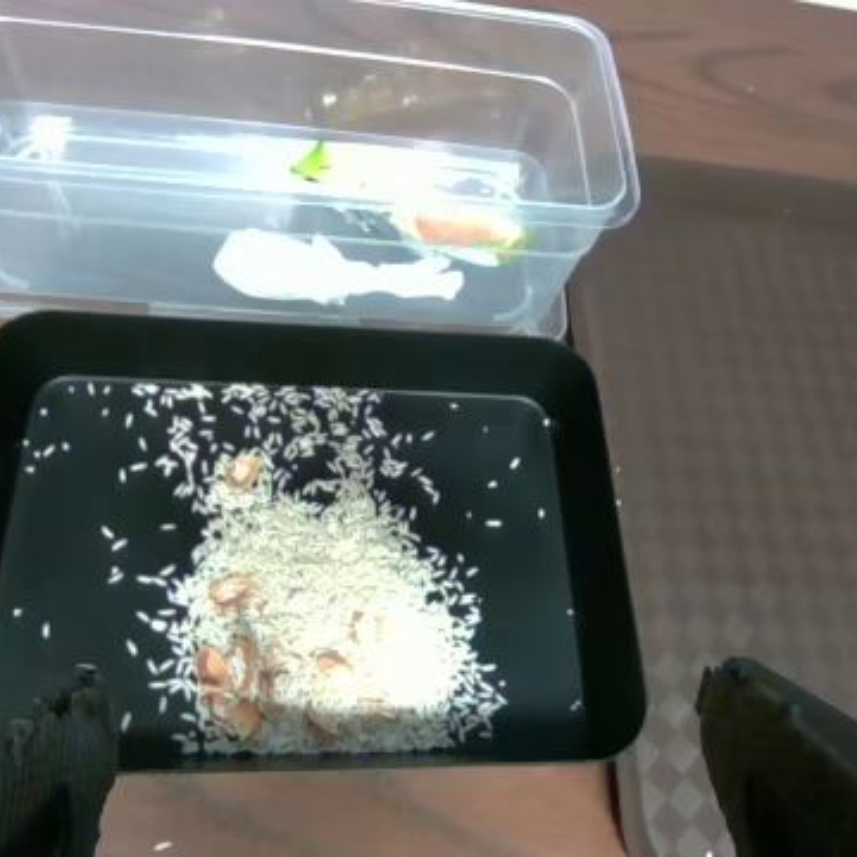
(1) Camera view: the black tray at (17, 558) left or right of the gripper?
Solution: left
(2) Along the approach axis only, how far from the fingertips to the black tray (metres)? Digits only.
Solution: 0.197
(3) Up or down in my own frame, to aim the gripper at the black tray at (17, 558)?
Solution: down
